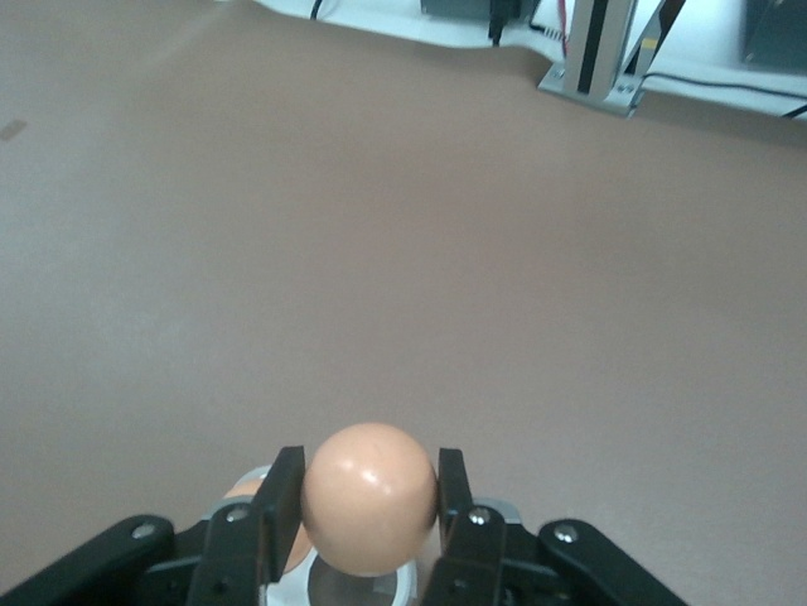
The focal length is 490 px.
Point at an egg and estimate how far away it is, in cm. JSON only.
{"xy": [368, 498], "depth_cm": 13.5}
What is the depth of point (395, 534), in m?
0.135
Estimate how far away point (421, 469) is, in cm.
14.6
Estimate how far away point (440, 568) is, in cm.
9.2
